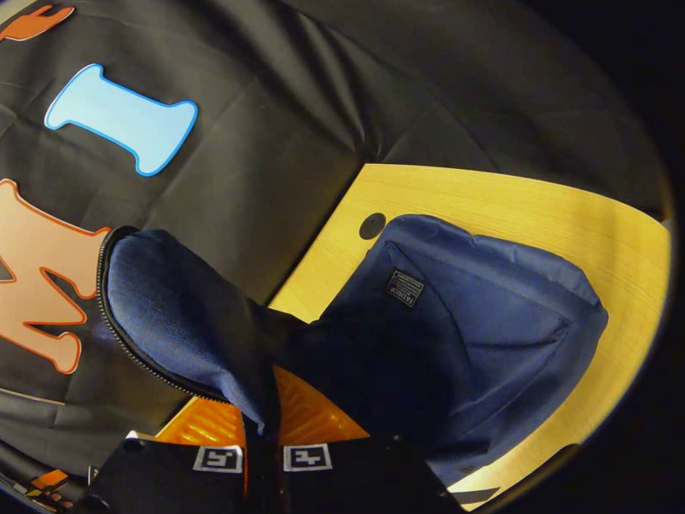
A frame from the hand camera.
> How far back from the lens is the schoolbag at x=467, y=324, in cm?
22.8
> How far back from the lens is the point at x=399, y=194, in cm?
55.0
> How far back from the lens is the point at x=384, y=384, in cm?
22.1
